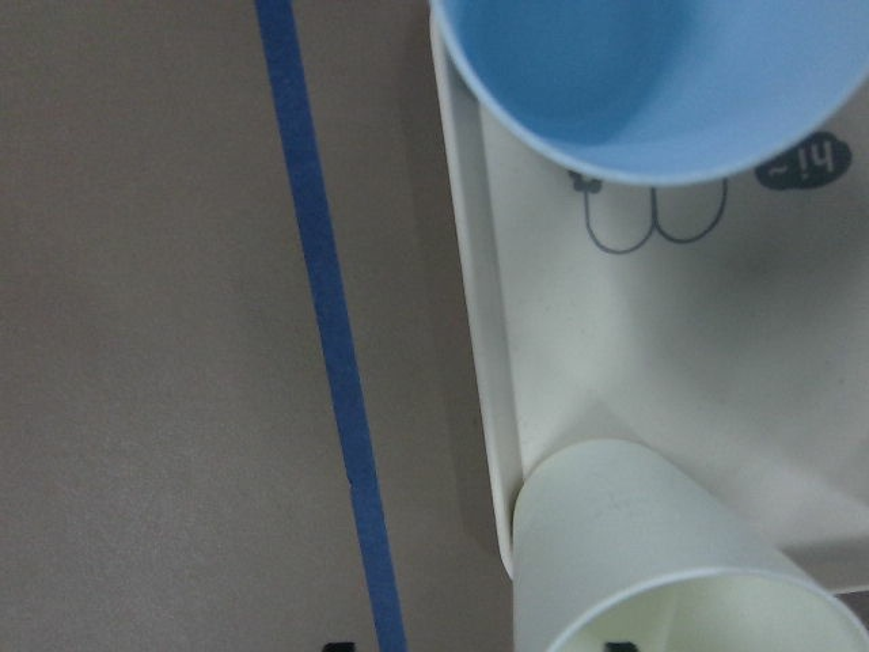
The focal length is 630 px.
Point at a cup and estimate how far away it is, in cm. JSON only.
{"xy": [646, 91], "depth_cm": 16.4}
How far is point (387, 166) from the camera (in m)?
0.182
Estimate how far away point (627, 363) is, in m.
0.196
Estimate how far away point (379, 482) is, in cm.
20.7
